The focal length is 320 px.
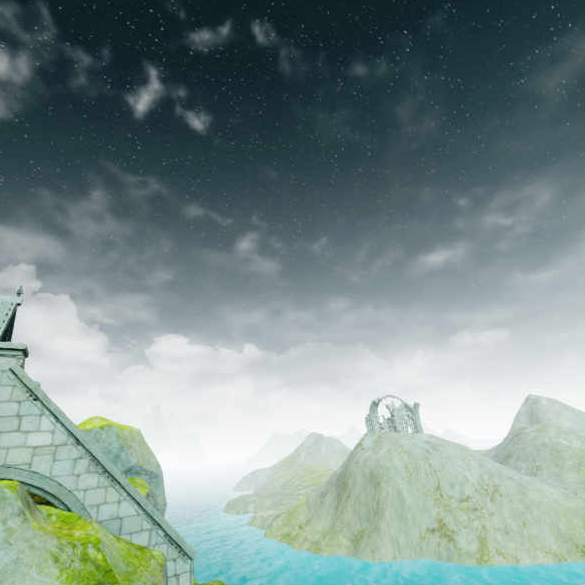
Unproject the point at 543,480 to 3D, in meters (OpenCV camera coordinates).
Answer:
(21.64, 16.40, 27.95)

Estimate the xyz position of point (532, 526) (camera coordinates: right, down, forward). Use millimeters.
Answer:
(16928, 16663, 22728)

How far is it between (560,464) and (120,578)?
36.6m

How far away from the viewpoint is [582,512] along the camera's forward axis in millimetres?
22891

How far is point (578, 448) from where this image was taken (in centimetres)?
2926

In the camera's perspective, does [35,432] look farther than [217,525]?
No

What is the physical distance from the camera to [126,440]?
40.0 ft

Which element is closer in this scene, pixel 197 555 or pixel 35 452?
pixel 35 452

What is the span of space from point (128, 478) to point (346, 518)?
76.0 ft

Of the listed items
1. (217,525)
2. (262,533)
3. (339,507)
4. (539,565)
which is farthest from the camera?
(217,525)

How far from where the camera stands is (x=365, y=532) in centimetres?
2556

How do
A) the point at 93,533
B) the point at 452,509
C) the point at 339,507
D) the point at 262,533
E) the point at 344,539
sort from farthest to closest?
1. the point at 262,533
2. the point at 339,507
3. the point at 344,539
4. the point at 452,509
5. the point at 93,533

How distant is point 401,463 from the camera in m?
27.7

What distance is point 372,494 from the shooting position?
2693cm

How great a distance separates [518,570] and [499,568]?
3.48 ft

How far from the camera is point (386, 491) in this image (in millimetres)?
26129

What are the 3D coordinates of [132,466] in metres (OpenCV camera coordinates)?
(-6.09, 6.64, 11.67)

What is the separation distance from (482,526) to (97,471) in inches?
1074

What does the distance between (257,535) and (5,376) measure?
3839 centimetres

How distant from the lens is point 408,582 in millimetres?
22214

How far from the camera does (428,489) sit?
85.5 feet

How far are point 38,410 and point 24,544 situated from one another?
11.7 feet

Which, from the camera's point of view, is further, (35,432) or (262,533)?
(262,533)
